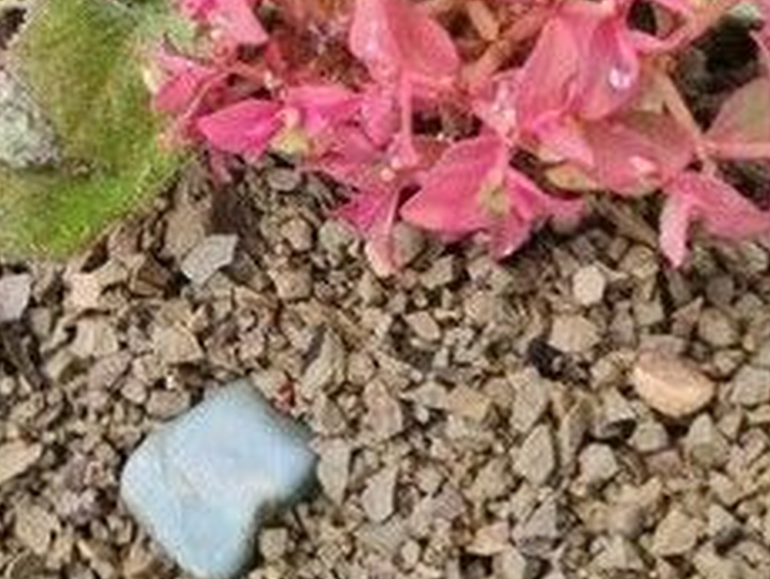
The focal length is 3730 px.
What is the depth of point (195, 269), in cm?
33.2
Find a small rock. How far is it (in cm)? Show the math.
Location: (219, 480)
Edges: (159, 543), (279, 413)
Size in pixels = √((279 − 159)² + (543 − 413)²) = 177 px
Actual size ≈ 1.5 cm
Distance = focal length × actual size / size in pixels = 3730 × 1.5 / 177 = 31.6 cm
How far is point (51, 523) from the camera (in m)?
0.325
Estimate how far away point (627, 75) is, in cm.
30.3
